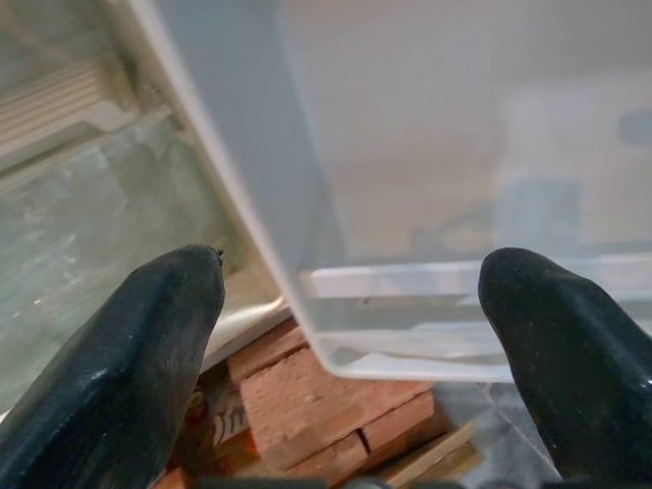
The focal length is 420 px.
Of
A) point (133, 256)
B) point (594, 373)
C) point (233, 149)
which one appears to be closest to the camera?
point (594, 373)

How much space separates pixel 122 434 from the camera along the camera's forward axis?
60 mm

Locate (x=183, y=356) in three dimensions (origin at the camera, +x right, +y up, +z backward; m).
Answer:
(-0.027, -0.021, -0.078)

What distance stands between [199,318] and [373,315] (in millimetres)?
235

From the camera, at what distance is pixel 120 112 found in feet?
1.201

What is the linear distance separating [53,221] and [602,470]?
458mm

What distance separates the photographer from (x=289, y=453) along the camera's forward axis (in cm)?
44.7

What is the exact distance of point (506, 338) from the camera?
0.300ft

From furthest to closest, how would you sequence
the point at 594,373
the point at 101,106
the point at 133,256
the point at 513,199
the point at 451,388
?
1. the point at 451,388
2. the point at 133,256
3. the point at 101,106
4. the point at 513,199
5. the point at 594,373

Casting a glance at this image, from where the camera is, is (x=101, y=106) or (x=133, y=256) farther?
(x=133, y=256)

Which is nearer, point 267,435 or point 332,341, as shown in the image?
point 332,341

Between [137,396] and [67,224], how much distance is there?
414 mm

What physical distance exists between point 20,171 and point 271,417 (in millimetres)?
338

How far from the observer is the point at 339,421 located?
0.451 m

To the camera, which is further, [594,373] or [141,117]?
[141,117]

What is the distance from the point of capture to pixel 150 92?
1.287 feet

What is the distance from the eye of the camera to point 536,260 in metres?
0.085

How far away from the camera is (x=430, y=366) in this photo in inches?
13.23

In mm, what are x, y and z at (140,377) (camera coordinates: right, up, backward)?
(-28, -20, -62)

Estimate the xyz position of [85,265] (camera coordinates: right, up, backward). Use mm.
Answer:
(-258, -20, -435)

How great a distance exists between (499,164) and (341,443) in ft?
1.196

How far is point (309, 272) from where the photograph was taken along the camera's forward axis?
276 millimetres

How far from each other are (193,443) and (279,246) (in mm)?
504
